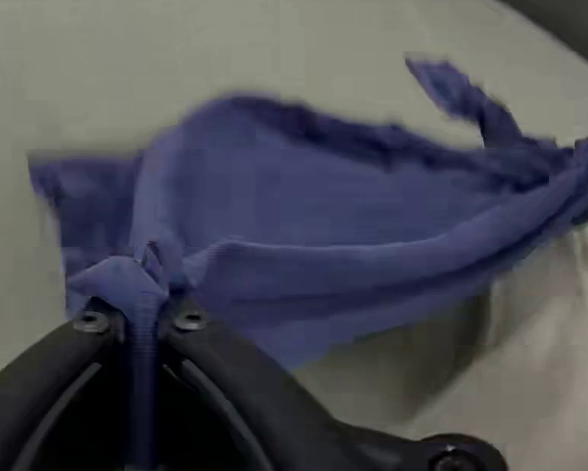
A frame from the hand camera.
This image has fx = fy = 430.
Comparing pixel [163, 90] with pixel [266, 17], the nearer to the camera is pixel [163, 90].
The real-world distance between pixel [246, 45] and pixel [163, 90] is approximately 0.161 m.
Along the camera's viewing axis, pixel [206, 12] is 0.565 m out.
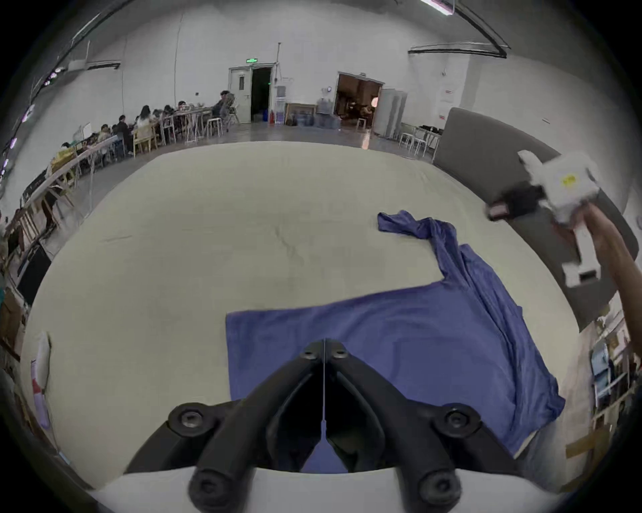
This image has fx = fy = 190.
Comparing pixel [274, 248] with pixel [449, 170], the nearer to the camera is pixel [274, 248].
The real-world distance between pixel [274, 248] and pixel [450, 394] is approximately 0.371 m.
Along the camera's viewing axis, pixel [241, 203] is 0.441 m out.
